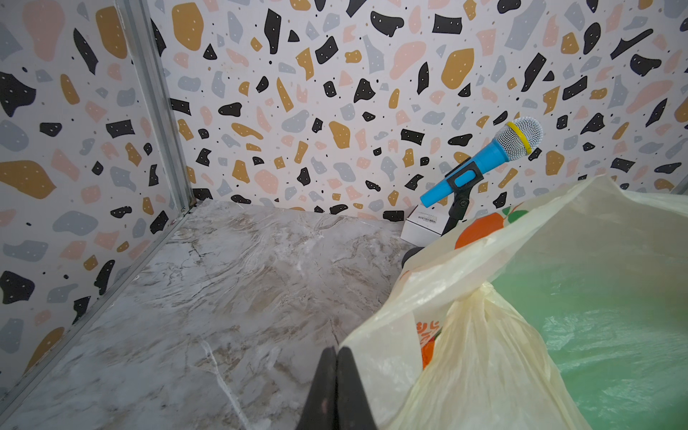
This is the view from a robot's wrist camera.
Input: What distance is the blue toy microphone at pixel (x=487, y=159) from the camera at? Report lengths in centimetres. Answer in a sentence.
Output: The estimated depth of the blue toy microphone at pixel (x=487, y=159) from the camera is 35.2 centimetres.
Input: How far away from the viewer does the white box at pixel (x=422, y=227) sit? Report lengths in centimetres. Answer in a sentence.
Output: From the lens, the white box at pixel (x=422, y=227) is about 52.8 centimetres away.
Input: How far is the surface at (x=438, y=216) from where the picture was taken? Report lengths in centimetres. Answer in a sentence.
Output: The surface at (x=438, y=216) has a depth from the camera of 56.7 centimetres.
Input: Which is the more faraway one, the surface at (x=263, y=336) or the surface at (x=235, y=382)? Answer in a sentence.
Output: When the surface at (x=263, y=336) and the surface at (x=235, y=382) are compared by camera distance, the farther is the surface at (x=263, y=336).
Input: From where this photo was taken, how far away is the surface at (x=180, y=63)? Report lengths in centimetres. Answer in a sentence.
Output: Measured from the camera, the surface at (x=180, y=63) is 45.7 centimetres away.
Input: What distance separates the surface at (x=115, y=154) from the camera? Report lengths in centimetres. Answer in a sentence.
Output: From the viewpoint of this photo, the surface at (x=115, y=154) is 41.6 centimetres away.
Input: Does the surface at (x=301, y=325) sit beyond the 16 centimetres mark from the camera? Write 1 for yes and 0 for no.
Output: 1
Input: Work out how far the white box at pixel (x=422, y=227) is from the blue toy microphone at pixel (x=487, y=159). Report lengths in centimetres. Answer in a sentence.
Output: Between the white box at pixel (x=422, y=227) and the blue toy microphone at pixel (x=487, y=159), the distance is 20.2 centimetres.
